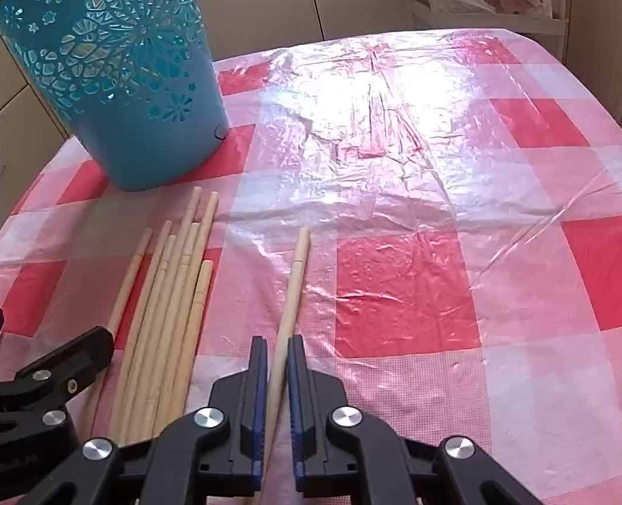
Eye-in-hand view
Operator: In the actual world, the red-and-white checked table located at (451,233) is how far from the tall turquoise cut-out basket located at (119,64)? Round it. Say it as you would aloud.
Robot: eighteen centimetres
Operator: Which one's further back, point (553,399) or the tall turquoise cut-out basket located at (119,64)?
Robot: the tall turquoise cut-out basket located at (119,64)
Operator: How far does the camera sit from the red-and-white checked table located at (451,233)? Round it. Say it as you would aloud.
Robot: fifteen centimetres
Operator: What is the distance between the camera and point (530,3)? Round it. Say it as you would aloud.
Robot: fifty-six centimetres
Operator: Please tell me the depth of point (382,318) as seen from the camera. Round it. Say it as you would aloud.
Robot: thirteen centimetres
